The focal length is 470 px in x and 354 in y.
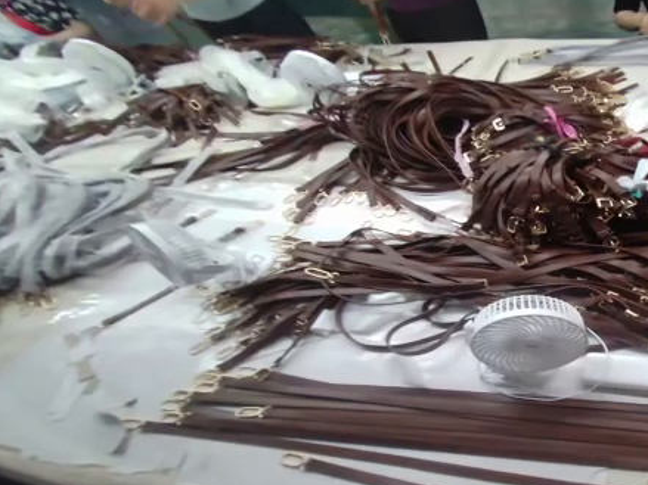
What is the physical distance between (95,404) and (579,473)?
919mm

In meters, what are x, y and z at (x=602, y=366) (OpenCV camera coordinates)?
(0.374, 0.236, 0.601)

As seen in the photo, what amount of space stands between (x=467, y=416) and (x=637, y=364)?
0.296 metres

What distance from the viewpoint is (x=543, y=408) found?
63.0 cm

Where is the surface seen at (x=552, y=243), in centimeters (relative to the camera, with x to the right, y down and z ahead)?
(39.2, -2.1, 85.1)

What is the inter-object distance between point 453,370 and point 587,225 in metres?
0.425

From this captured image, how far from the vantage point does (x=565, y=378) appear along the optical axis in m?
0.632

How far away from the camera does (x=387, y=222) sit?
120.6cm

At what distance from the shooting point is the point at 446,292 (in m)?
0.902

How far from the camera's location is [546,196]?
798 millimetres

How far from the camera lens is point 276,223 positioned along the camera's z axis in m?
1.418

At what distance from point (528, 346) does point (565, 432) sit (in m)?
0.198

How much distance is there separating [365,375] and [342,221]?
55.8 cm

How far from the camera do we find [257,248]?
1343 mm

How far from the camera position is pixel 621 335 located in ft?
2.041

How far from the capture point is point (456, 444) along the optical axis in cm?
66.3

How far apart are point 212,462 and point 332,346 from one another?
29.4 centimetres

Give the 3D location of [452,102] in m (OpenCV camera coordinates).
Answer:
(0.297, -0.472, 1.273)
